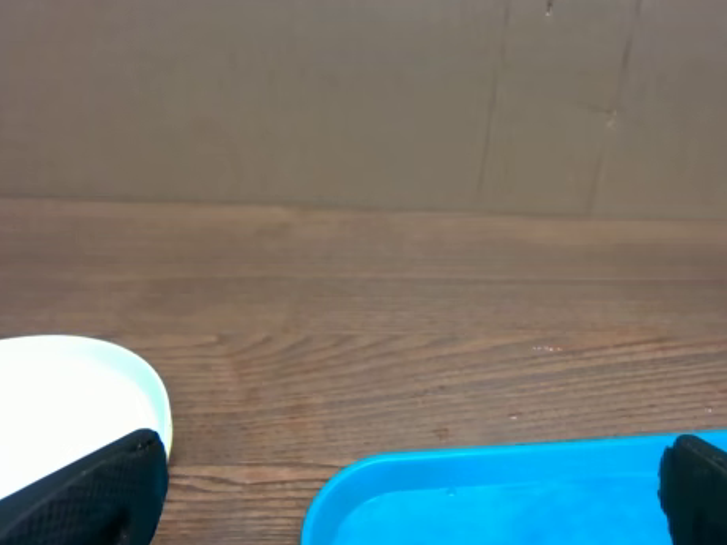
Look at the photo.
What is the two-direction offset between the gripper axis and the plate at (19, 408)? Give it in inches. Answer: Move the gripper 9.2in to the left and 5.1in down.
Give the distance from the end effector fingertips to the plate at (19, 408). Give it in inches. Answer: The gap is 12.3in.
